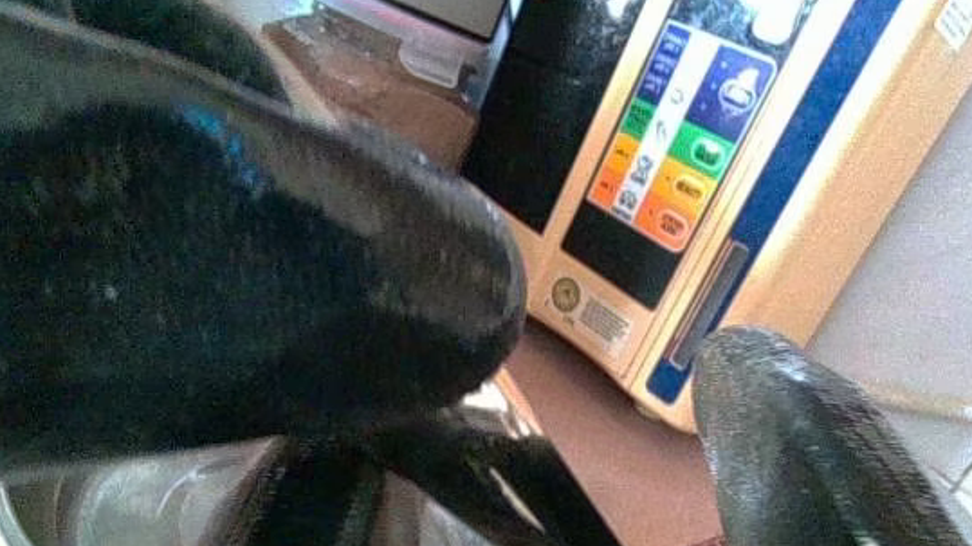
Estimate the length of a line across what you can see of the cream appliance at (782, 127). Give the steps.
Physical size ≈ 16.0 cm
Edge pixels: (633, 26), (894, 203)
Size in the image = √((894 − 633)² + (203 − 26)²) = 315 px
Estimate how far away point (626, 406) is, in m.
0.415
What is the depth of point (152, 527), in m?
0.204
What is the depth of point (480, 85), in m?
0.438
